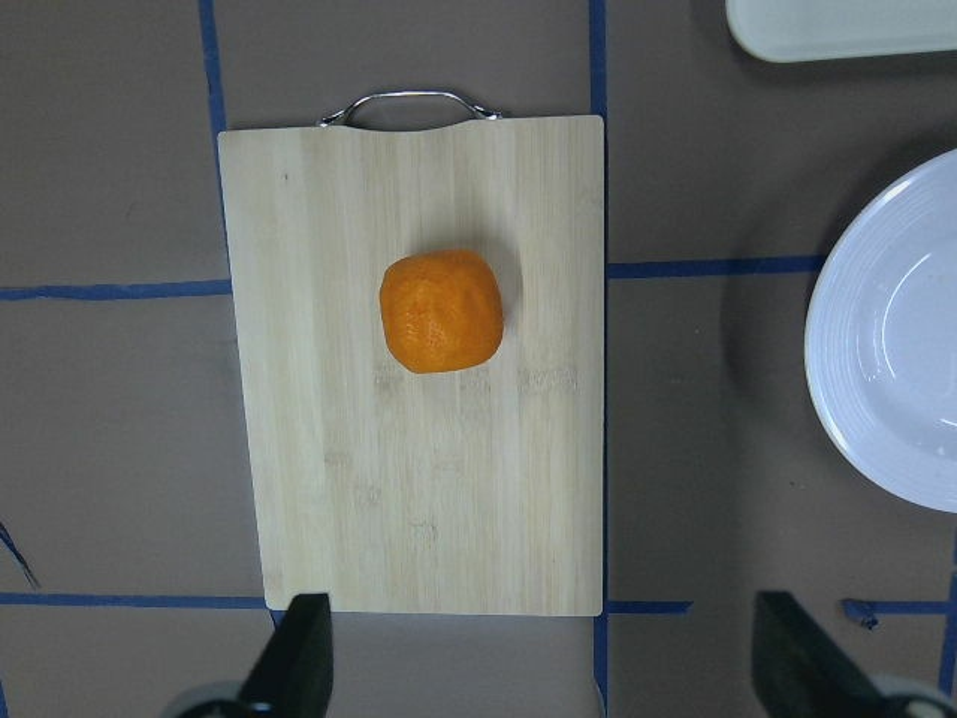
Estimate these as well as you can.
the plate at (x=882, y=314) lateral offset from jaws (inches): right 9
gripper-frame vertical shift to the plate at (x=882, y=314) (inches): up 2
